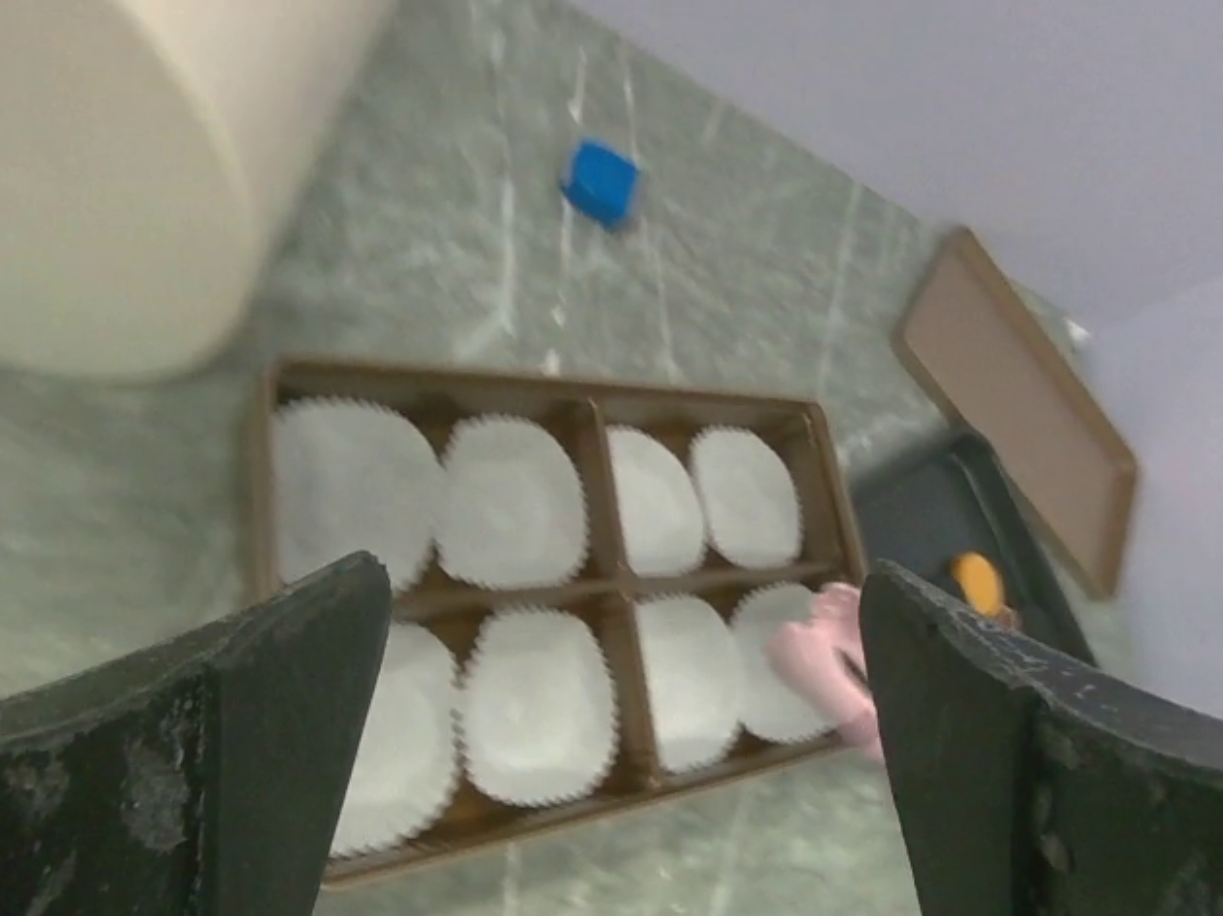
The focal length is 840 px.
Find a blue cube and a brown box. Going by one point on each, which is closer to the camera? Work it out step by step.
Blue cube: pixel (598, 185), depth ≈ 50.7 cm
Brown box: pixel (437, 396), depth ≈ 38.3 cm
Depths: 38.3 < 50.7
Closer to the camera: brown box
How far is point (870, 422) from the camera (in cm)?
63.0
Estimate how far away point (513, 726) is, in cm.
38.5
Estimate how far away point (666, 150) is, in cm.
58.5
